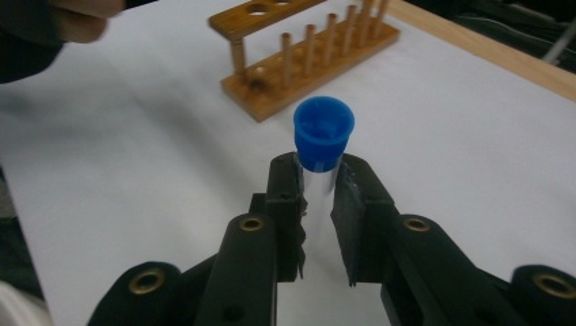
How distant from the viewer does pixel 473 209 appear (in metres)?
0.24

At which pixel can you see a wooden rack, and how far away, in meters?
[306, 55], 0.301 meters

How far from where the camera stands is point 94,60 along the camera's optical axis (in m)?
0.36

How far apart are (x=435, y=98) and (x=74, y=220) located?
36.7cm

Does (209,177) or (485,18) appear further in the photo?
(485,18)

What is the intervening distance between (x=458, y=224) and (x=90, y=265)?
11.09 inches

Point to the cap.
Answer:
(324, 133)

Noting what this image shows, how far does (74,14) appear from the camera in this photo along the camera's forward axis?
0.587 feet

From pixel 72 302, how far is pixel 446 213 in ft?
0.93

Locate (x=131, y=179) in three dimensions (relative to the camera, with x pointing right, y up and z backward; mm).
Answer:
(-137, -15, -259)

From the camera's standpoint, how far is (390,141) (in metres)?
0.29

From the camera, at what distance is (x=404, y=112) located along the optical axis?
0.31 meters

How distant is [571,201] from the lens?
0.817ft

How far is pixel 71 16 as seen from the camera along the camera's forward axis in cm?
17.9

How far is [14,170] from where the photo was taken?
0.866ft

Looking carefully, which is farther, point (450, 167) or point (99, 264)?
point (450, 167)

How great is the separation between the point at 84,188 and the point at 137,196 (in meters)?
0.05

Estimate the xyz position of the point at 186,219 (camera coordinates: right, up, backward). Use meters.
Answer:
(-0.081, -0.045, -0.236)

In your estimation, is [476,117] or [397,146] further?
[476,117]
